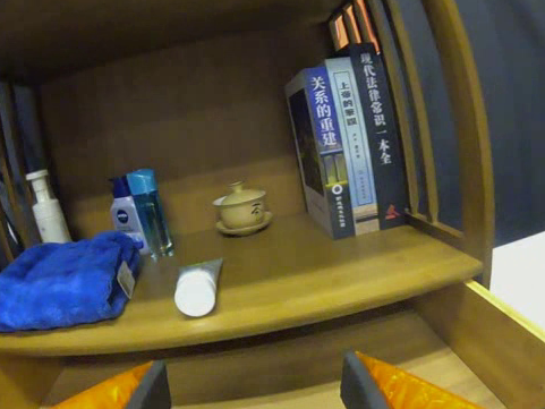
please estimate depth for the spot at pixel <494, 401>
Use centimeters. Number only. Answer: 25.8
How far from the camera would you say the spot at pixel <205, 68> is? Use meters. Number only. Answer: 0.603
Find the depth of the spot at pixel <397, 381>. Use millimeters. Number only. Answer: 114
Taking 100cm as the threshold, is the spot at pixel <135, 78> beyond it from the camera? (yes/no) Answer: No
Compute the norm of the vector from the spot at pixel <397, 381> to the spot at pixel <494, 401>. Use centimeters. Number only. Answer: 26.4
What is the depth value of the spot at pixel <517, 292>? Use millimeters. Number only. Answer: 453
